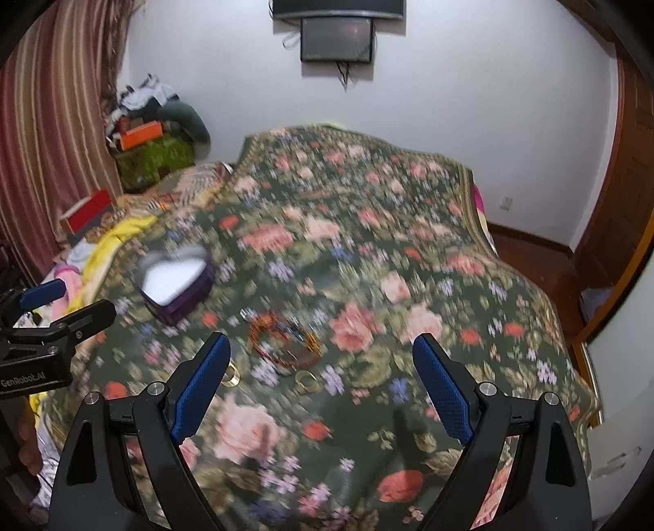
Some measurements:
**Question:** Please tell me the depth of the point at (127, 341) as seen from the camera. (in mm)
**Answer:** 201

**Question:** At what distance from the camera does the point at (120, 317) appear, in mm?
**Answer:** 224

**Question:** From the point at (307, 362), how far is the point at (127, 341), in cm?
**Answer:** 19.0

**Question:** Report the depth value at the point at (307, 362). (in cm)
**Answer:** 21.9

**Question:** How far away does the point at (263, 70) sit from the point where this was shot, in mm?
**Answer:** 1134

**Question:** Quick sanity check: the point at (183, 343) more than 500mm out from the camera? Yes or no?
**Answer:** no

